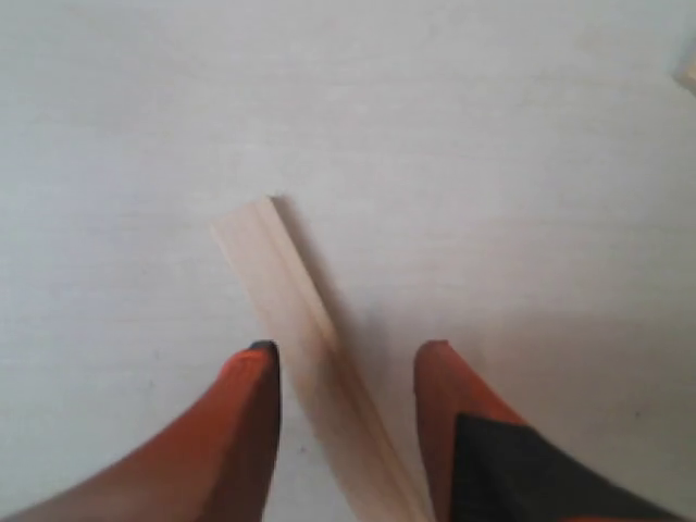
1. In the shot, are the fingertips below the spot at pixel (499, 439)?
no
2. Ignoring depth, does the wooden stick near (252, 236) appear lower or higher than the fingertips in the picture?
higher
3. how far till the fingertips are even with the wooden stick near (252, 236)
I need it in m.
0.035 meters
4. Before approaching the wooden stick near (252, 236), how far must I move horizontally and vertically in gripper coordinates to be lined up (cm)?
2.7 centimeters to the left, 2.1 centimeters up
